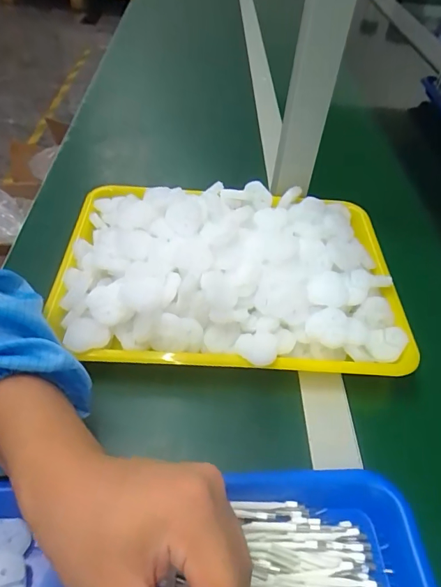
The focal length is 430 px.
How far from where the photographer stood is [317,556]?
27.4cm

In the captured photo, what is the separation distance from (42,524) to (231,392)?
0.18 meters

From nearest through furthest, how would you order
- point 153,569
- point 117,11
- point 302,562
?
point 153,569 → point 302,562 → point 117,11

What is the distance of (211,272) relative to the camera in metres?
0.39

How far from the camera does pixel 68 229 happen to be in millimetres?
481

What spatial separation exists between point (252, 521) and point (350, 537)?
0.217 feet

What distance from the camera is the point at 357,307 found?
0.41 m

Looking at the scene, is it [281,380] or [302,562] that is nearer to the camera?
[302,562]

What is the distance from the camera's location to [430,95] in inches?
35.15

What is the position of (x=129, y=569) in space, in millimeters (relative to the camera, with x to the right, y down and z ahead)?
(-41, 125, 196)

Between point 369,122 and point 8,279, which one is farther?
point 369,122

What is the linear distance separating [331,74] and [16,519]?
1.867ft

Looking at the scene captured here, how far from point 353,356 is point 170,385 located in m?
0.16

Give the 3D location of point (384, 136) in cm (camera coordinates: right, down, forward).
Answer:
(36.6, -35.1, 96.6)

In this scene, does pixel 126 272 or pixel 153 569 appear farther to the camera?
pixel 126 272

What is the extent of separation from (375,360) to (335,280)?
80 millimetres

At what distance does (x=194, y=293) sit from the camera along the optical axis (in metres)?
0.38

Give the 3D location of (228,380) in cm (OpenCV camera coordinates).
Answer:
(0.7, 7.4, 37.0)

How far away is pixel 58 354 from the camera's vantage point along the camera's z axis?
0.29 m

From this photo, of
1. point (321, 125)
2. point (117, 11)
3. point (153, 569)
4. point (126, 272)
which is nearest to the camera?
point (153, 569)

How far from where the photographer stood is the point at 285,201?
0.50 metres

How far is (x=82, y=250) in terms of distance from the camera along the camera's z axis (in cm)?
42.7
